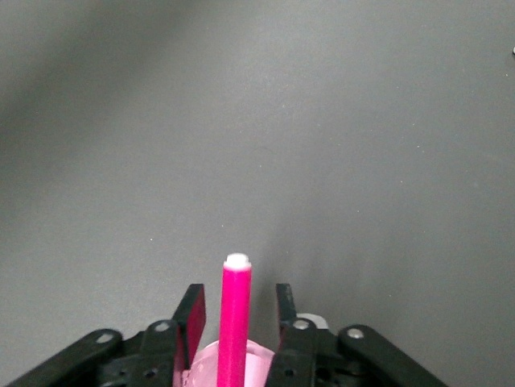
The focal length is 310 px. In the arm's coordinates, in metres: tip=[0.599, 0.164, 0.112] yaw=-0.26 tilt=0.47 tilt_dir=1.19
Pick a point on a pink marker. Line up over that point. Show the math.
Pink marker: at (235, 314)
Where the gripper would land: (240, 315)
Offset right in the image ≈ -0.002 m
Offset up in the image ≈ -0.001 m
Image right, in the arm's axes = (cos(yaw), sin(yaw)) = (cos(-0.26), sin(-0.26)) = (0.966, -0.257)
Image up, in the arm's axes = (-sin(yaw), cos(yaw)) = (0.257, 0.966)
Move = offset right * image right + offset up * image up = -0.002 * (0.966, -0.257) + (-0.001) * (0.257, 0.966) = (-0.002, 0.000) m
Target = tip + move = (0.599, 0.164) + (-0.002, 0.000) = (0.597, 0.164) m
Distance to move = sqrt((-0.002)^2 + 0.000^2) = 0.002 m
Already lined up (within 0.02 m)? 0.002 < 0.02, so yes
